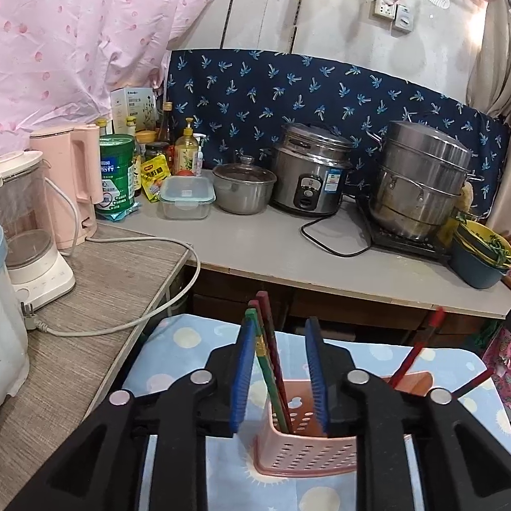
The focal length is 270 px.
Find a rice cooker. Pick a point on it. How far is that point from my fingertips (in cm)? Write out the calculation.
Where the fingertips would meet: at (279, 324), depth ≈ 13.1 cm
Rice cooker: at (309, 164), depth ≈ 74.6 cm
Ahead = object depth - fingertip depth = 74.6 - 13.1 = 61.5 cm
Right of the fingertips ≈ 8.5 cm
Down from the fingertips ≈ -28.6 cm
Total distance = √(ahead² + right² + down²) = √(61.5² + 8.5² + (-28.6)²) = 68.4 cm
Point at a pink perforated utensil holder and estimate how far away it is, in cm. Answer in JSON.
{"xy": [304, 454], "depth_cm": 21.4}
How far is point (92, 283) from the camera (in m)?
0.39
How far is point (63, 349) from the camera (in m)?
0.27
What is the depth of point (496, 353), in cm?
72.4
